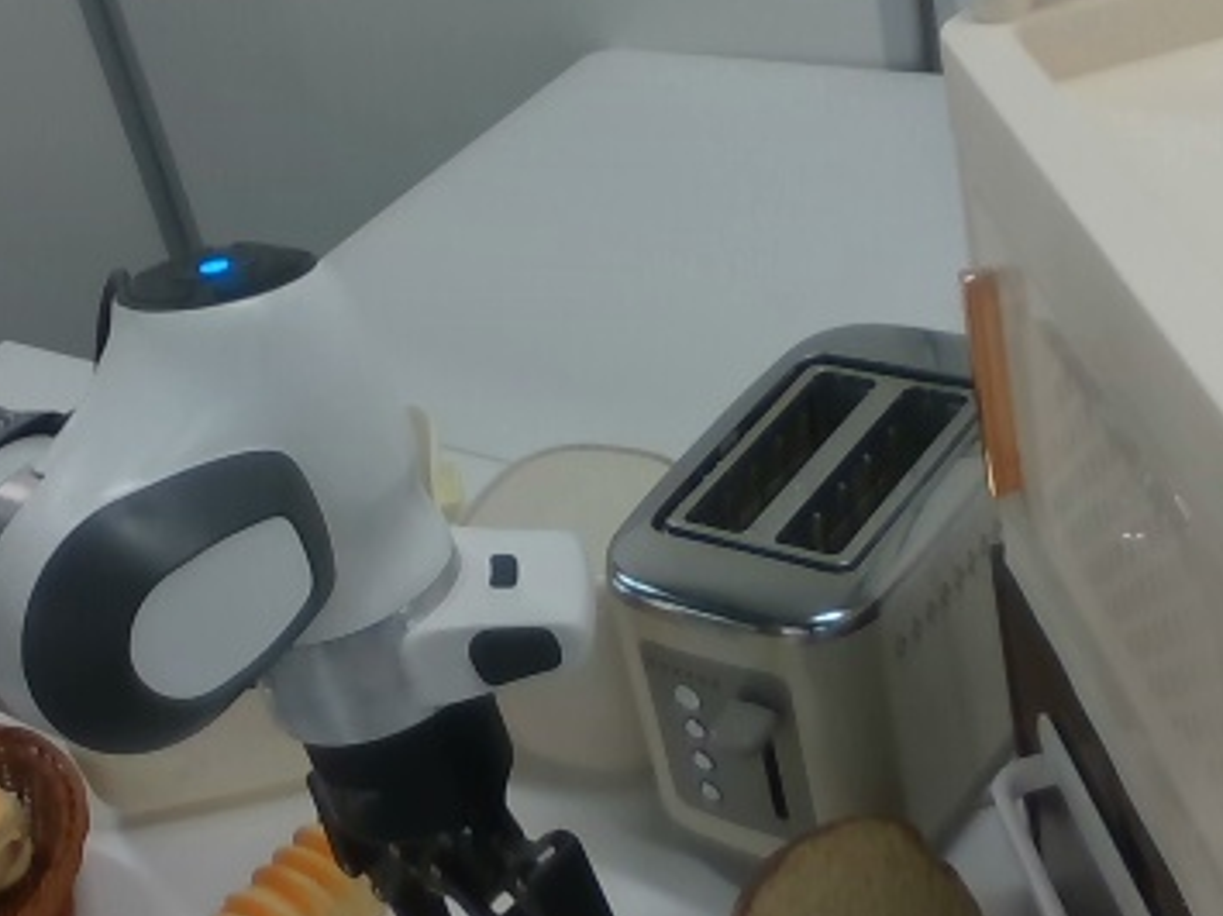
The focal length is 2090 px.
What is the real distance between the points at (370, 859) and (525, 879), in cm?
13.4
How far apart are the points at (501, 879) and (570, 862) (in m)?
0.033
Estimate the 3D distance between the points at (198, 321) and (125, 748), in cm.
13.9
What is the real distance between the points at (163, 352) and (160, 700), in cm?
11.1
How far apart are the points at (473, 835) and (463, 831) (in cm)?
0.5
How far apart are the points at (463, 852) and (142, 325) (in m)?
0.249
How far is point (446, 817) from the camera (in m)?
0.781
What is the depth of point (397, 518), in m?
0.732
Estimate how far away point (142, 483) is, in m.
0.659
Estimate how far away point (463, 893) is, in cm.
80.5
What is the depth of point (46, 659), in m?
0.643
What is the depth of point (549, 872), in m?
0.775
